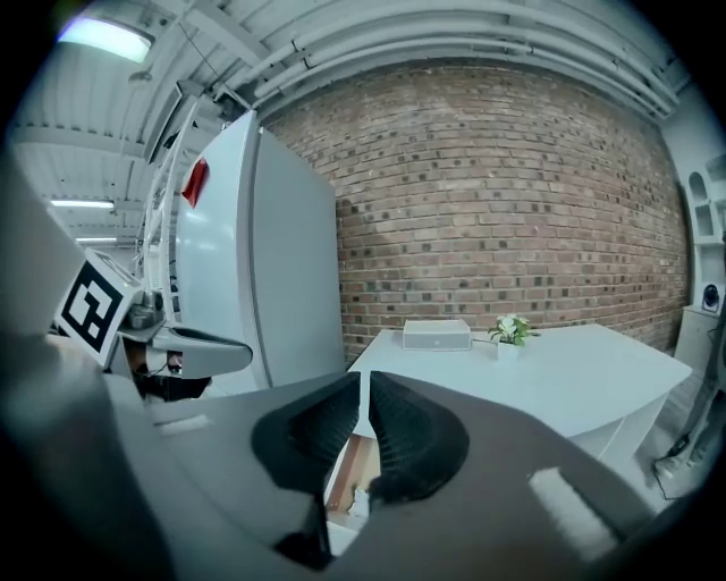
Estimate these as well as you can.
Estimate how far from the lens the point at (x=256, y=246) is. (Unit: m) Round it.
0.39

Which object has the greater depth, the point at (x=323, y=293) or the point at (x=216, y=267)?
point at (x=323, y=293)

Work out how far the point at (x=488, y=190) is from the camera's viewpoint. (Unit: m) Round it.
0.63

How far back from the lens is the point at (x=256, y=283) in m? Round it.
0.40

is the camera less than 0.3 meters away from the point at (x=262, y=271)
No.

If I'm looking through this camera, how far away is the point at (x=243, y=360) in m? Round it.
0.15

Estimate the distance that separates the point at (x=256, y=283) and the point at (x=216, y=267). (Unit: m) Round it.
0.11

